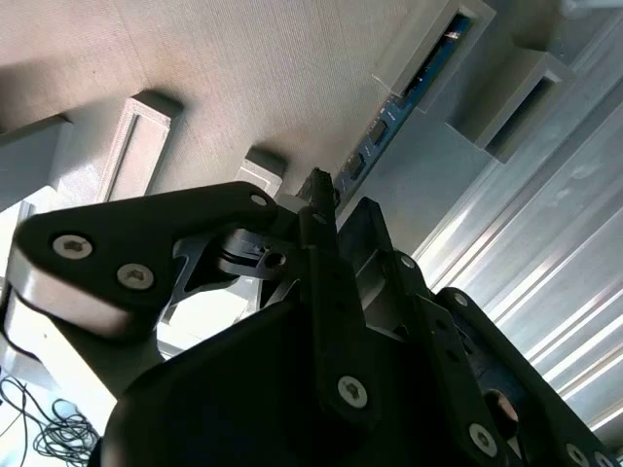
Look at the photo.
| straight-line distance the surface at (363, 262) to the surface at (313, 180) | 37 mm. |
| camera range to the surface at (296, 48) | 141 mm. |
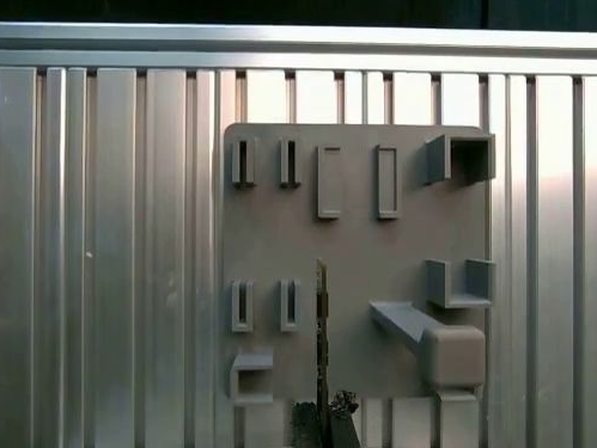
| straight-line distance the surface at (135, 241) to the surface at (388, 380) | 228 mm. |
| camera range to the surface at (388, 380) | 377 mm. |
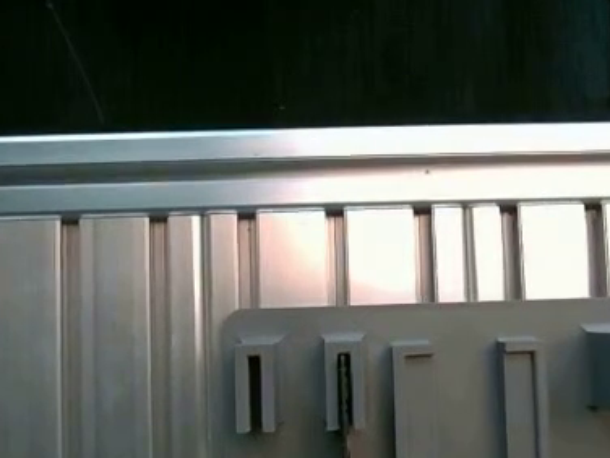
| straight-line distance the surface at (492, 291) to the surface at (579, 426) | 70 mm. |
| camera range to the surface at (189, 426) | 279 mm. |
